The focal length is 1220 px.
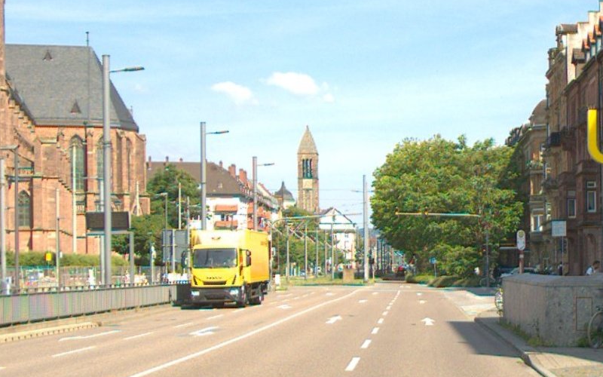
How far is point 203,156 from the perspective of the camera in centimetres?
6468

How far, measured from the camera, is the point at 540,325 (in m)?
24.8

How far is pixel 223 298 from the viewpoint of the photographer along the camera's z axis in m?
52.9

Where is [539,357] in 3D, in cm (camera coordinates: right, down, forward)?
(404, 274, 2040)

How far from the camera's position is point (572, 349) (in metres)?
21.4

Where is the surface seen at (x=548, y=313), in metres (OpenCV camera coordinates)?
(4.85, 2.33, 23.52)

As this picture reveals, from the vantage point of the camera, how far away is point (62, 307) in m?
38.0

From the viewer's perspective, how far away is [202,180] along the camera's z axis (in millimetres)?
64567

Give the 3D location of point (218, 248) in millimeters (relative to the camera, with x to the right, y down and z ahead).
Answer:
(-3567, 2494, 53349)

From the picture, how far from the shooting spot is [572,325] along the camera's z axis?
23467 mm

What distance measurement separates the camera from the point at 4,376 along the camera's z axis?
1891 cm

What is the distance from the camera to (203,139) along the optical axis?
64.8 metres
